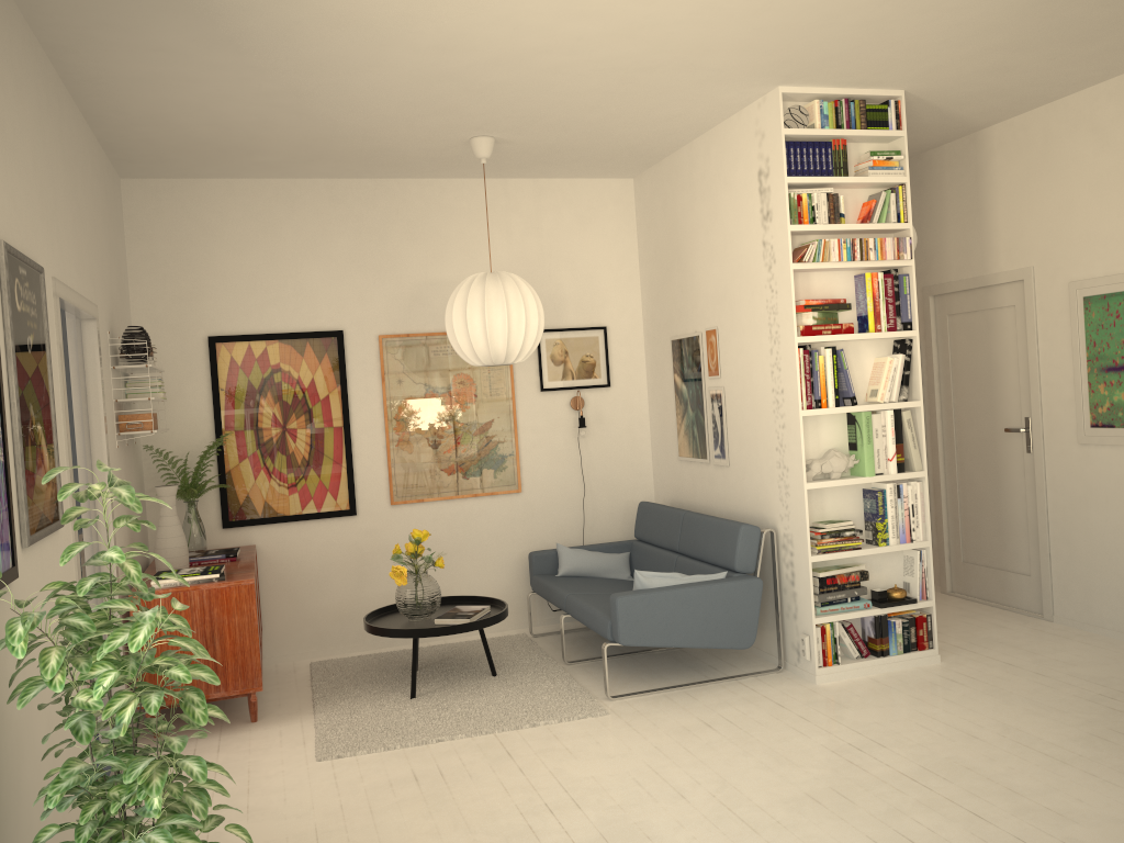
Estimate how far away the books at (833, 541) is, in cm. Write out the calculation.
Opposite edges: (811, 543), (863, 540)
Actual size: about 25.9 cm
Apparent size = sqrt((863 - 811)^2 + (543 - 540)^2) = 52 px
Focal length: about 970 px
Depth = focal length * actual size / apparent size = 970 * 25.9 / 52 = 483.1 cm
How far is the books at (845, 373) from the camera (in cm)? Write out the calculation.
Opposite edges: (838, 348), (849, 405)
Actual size: about 29.2 cm
Apparent size = sqrt((849 - 838)^2 + (405 - 348)^2) = 58 px
Depth = focal length * actual size / apparent size = 970 * 29.2 / 58 = 488.3 cm
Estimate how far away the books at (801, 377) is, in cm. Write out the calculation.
Opposite edges: (800, 346), (803, 409)
Actual size: about 31.3 cm
Apparent size = sqrt((803 - 800)^2 + (409 - 346)^2) = 63 px
Depth = focal length * actual size / apparent size = 970 * 31.3 / 63 = 481.9 cm
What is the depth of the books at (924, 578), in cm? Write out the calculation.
Opposite edges: (923, 549), (923, 600)
Actual size: about 26.2 cm
Apparent size = 600 - 549 = 51 px
Depth = focal length * actual size / apparent size = 970 * 26.2 / 51 = 498.3 cm
